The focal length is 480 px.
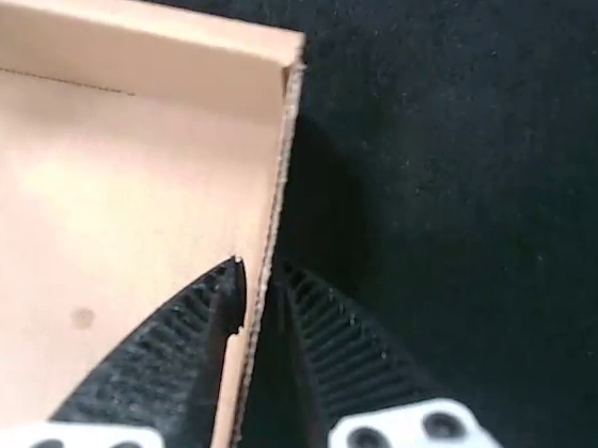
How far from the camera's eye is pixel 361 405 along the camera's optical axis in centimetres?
8.6

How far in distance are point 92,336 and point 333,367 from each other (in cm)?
8.8

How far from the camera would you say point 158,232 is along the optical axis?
0.487 feet

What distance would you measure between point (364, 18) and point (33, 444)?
14.1 centimetres

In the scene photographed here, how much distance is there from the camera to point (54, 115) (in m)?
0.149

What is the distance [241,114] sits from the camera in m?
0.147

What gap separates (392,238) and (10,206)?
11.9 cm

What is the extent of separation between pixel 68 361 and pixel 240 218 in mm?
68

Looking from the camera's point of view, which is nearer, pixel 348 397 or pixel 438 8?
pixel 348 397

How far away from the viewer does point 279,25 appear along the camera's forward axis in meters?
0.153

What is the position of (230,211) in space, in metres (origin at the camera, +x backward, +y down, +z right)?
(-0.148, -0.004, -0.021)

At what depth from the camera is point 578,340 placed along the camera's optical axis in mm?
153

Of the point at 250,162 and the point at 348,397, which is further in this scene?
the point at 250,162

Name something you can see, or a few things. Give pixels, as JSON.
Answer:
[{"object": "box", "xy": [270, 163]}]

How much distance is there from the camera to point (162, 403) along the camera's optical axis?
0.086 m

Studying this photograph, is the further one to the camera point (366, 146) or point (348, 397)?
point (366, 146)

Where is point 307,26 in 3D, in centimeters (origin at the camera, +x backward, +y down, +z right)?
(-15.3, -6.3, 0.3)

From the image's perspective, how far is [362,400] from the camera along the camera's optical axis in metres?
0.087
